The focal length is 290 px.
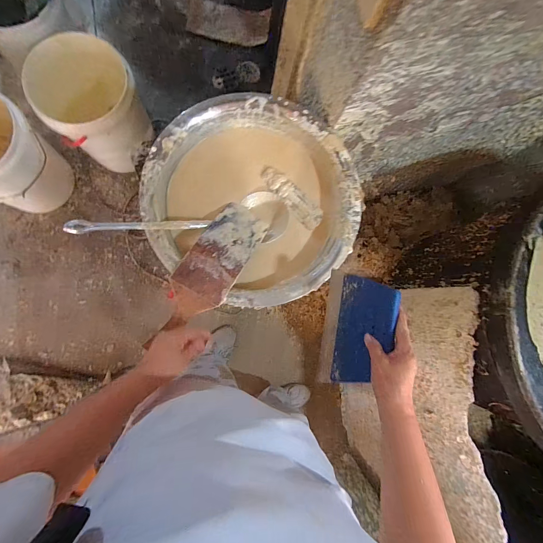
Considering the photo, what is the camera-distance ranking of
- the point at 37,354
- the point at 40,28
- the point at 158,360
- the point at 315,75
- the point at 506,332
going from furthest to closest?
the point at 37,354, the point at 40,28, the point at 315,75, the point at 506,332, the point at 158,360

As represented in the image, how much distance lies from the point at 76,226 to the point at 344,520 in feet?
1.821

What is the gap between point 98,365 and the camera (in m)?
1.171

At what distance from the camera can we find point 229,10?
1.235 metres

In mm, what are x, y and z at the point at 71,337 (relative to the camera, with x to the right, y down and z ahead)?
(-794, 258, 1165)

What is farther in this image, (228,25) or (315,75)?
(228,25)

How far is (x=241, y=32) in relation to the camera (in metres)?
1.270

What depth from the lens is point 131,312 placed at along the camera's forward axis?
1.226m

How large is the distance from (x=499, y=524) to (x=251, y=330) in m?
0.904

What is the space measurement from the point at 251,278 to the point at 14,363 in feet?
3.541

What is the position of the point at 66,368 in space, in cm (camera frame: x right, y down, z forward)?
(-79.2, 37.4, 113.4)

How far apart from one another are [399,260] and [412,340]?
1.158 ft

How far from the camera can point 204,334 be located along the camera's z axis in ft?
1.687

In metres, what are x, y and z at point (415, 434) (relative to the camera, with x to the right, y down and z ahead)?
(0.182, 0.206, 0.375)

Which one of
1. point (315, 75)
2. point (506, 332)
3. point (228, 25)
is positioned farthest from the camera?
point (228, 25)

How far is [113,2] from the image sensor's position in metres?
1.140

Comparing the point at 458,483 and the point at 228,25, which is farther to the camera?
the point at 228,25

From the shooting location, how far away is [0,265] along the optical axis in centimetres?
111.2

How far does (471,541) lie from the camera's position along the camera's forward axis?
65.9cm

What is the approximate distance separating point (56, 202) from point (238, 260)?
96.6 cm

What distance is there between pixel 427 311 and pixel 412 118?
1.502 feet

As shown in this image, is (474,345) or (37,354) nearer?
(474,345)

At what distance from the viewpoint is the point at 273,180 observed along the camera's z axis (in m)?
0.659
